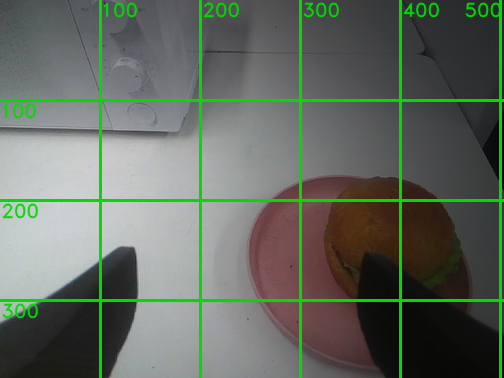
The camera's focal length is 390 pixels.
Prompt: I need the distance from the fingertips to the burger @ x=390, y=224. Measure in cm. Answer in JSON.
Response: {"value_cm": 22.1}

